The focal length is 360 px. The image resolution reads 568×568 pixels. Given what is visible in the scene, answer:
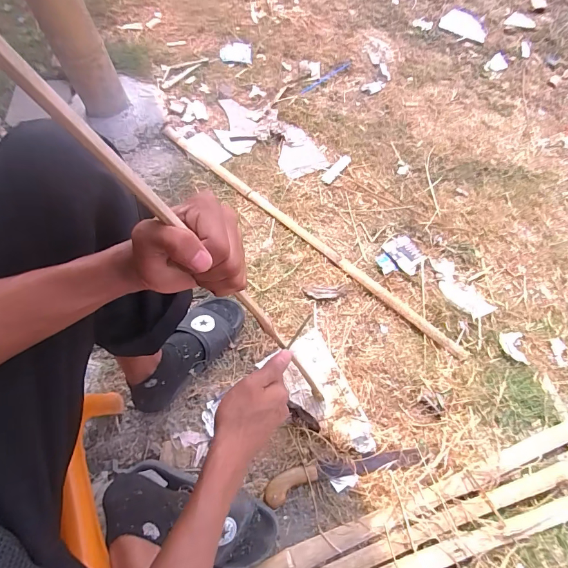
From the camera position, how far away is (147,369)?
568 millimetres

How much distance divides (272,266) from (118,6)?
1.19 m

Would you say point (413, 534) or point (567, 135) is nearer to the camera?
point (413, 534)

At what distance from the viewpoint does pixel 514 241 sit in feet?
3.00

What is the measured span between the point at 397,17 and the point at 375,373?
4.356 feet

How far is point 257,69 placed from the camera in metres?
1.16

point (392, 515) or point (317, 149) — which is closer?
point (392, 515)

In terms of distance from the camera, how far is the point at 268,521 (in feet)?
1.91

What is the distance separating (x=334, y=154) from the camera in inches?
39.54

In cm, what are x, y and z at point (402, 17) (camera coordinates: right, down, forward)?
(43.7, -98.2, 134.2)

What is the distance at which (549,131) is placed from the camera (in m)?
1.11

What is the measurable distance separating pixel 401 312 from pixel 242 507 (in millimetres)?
480

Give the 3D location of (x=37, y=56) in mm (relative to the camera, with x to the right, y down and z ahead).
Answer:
(-743, -685, 1100)

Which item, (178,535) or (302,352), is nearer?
(178,535)

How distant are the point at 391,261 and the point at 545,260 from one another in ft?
1.32

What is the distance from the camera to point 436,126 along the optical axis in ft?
3.56

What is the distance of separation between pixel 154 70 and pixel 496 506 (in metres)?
1.37

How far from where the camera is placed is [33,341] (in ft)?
0.97

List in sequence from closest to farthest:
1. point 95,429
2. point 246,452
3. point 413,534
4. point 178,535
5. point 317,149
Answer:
point 178,535, point 246,452, point 413,534, point 95,429, point 317,149

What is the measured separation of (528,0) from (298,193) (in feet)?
4.25

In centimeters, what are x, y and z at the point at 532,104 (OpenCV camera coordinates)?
(80.1, -57.7, 117.4)

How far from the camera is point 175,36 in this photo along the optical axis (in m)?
1.22

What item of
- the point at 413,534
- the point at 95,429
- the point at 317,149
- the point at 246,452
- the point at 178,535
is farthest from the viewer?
the point at 317,149
